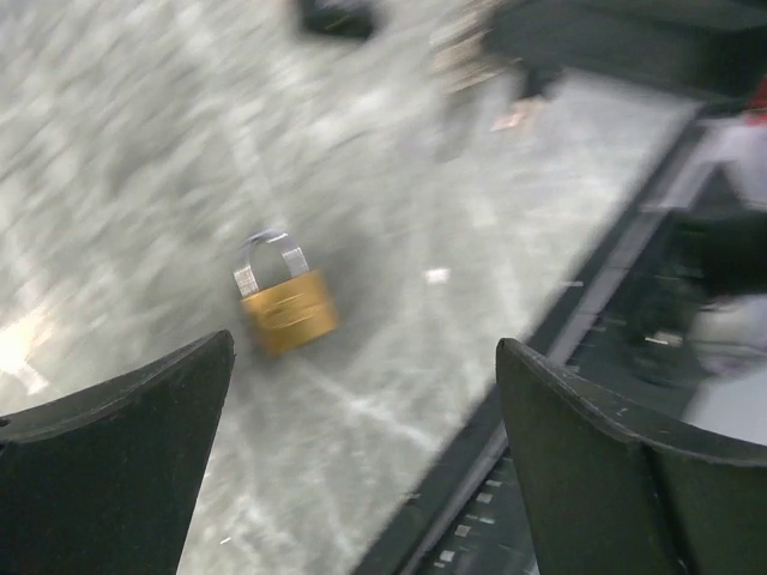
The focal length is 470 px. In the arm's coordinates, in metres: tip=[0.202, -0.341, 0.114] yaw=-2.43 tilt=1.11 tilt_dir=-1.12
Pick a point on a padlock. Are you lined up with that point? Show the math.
Padlock: at (294, 312)
Going straight down, the gripper lands at: (289, 352)
Error right in the picture ~ 0.001 m
Error up in the picture ~ 0.019 m
Picture right, in the arm's axes = (cos(yaw), sin(yaw)) = (cos(-2.43), sin(-2.43)) = (-0.757, -0.653)
Picture up, in the arm's axes = (-sin(yaw), cos(yaw)) = (0.653, -0.757)
Move = error right * picture right + error up * picture up = 0.001 * (-0.757, -0.653) + 0.019 * (0.653, -0.757) = (0.012, -0.015) m
Target = tip + move = (0.202, -0.341) + (0.012, -0.015) = (0.214, -0.356) m
Length of the move = sqrt(0.012**2 + (-0.015)**2) = 0.019 m
Lined up (within 0.02 m)? 0.019 < 0.02, so yes
